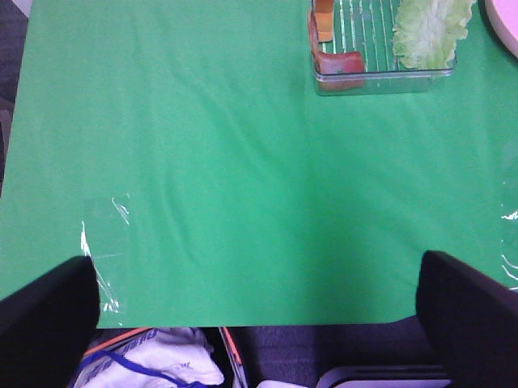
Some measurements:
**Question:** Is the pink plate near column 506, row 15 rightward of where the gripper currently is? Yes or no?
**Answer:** Yes.

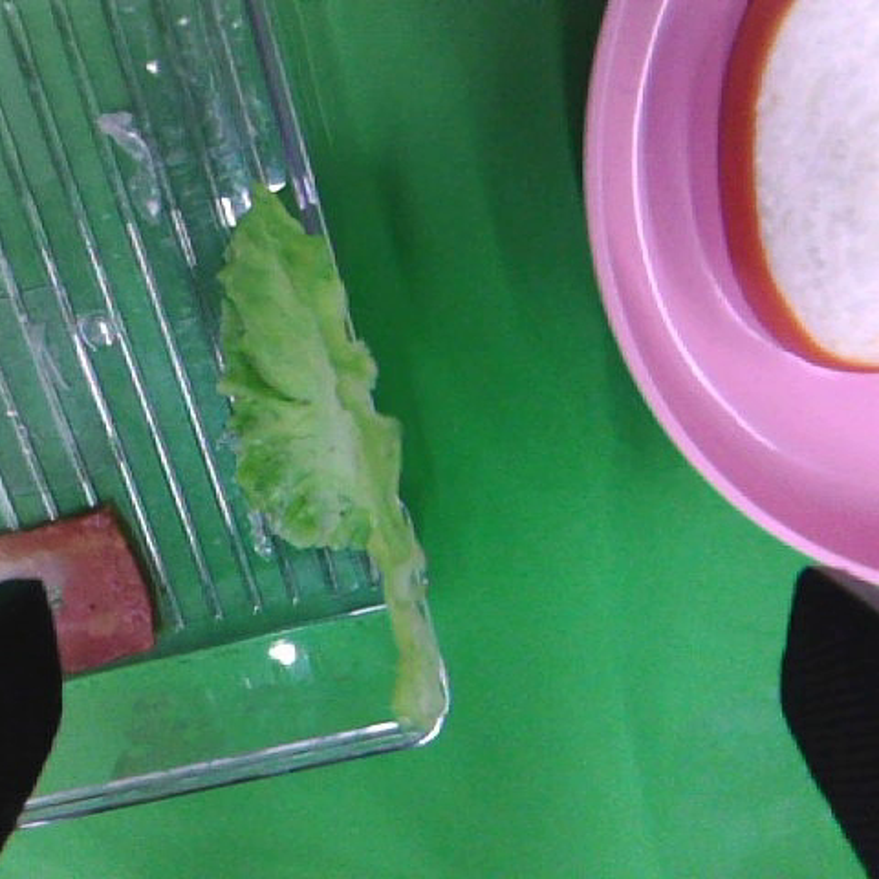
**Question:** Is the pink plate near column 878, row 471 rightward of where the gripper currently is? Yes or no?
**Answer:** Yes.

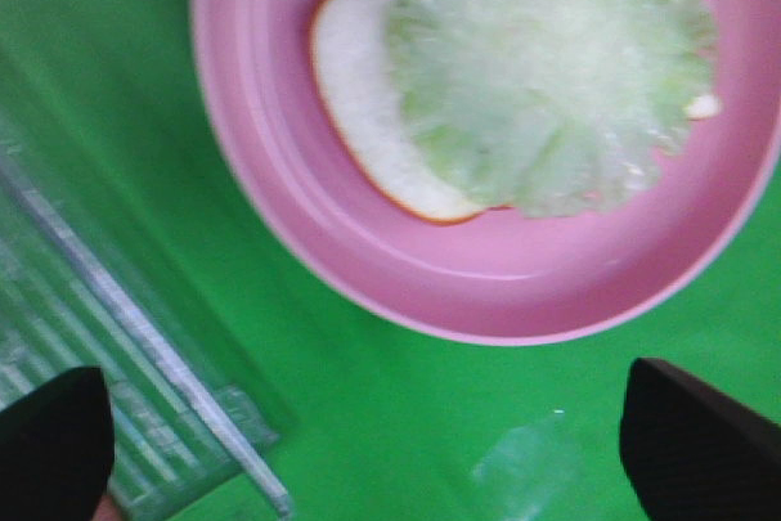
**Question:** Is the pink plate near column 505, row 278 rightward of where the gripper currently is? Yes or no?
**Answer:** Yes.

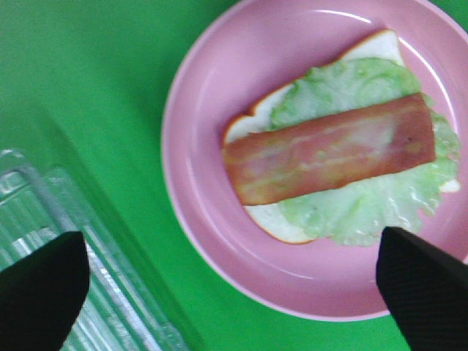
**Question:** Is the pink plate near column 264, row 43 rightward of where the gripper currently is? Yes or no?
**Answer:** Yes.

